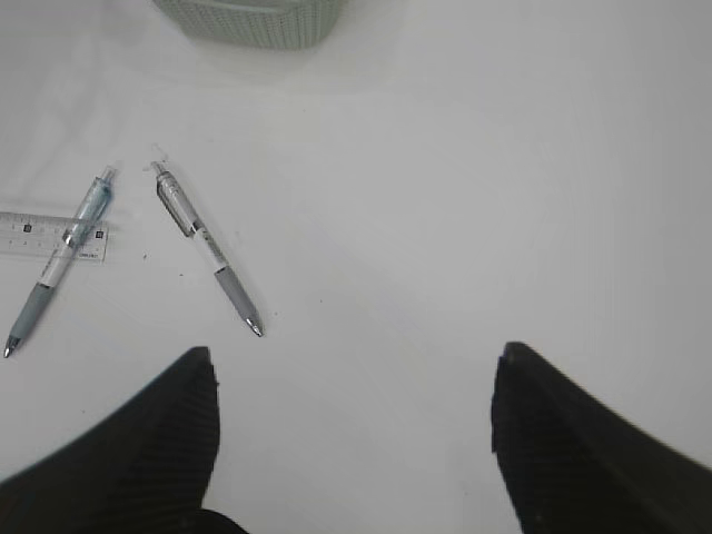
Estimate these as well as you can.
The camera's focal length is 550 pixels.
The direction the blue-grey pen seen at column 95, row 203 must move sideways to be horizontally centred in the image is right.
to line up with the gripper, the grey pen seen at column 169, row 189 should go in the frame to the right.
If the blue-grey pen seen at column 95, row 203 were picked up and set down at the sage-green basket seen at column 287, row 25, it would have traveled across the image to the right.
The answer for where the sage-green basket seen at column 287, row 25 is vertically in the image relative to the grey pen seen at column 169, row 189 is up.
